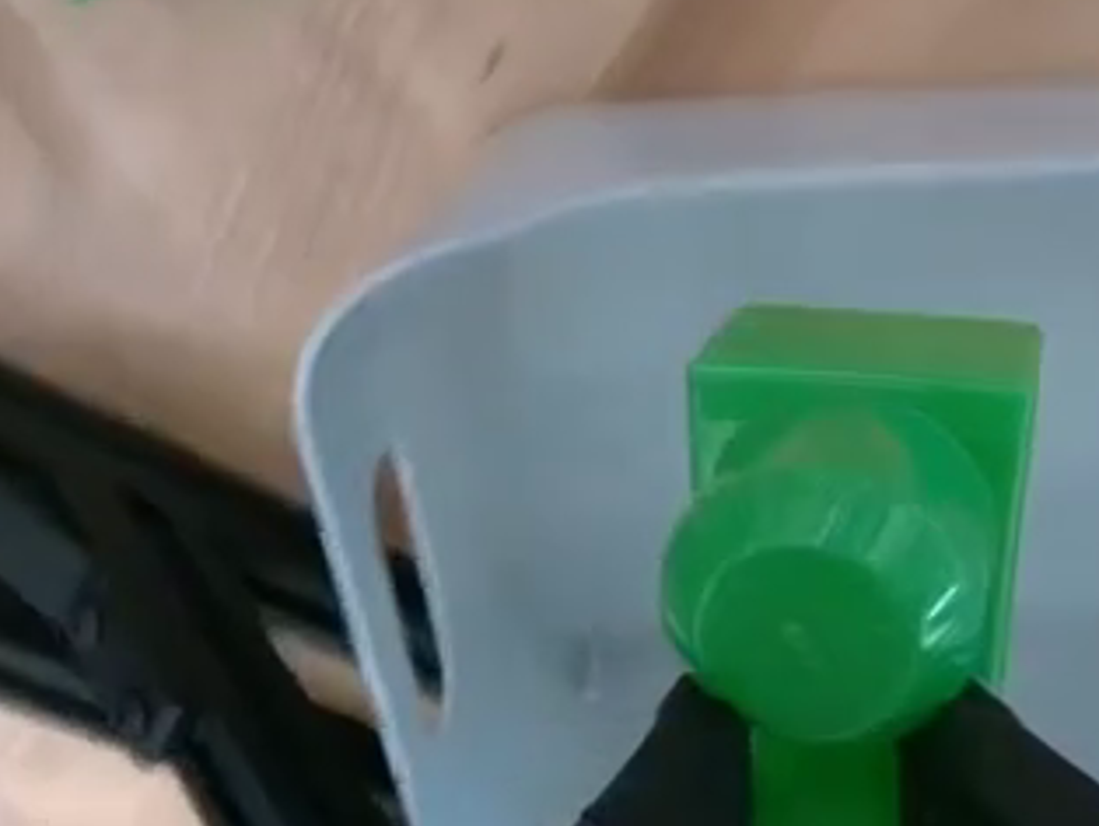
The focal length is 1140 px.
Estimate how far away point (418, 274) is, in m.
0.145
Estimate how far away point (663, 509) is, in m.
0.256
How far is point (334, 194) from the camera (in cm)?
21.0
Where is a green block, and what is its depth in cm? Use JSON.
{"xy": [848, 537], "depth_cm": 8.6}
